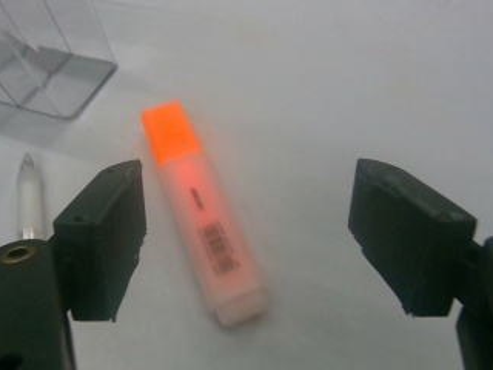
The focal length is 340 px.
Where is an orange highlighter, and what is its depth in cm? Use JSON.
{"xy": [225, 267], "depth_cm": 13.6}
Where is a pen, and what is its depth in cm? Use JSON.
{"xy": [31, 202], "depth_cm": 17.4}
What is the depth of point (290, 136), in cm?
19.1
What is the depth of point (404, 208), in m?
0.08
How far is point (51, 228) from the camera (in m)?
0.17
